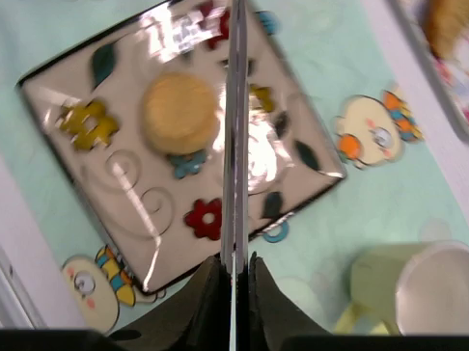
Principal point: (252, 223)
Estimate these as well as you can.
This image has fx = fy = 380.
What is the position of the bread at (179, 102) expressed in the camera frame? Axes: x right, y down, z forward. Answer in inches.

(-2.3, -3.8, 11.8)

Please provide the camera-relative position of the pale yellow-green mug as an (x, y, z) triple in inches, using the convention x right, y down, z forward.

(4.8, 1.7, 10.2)

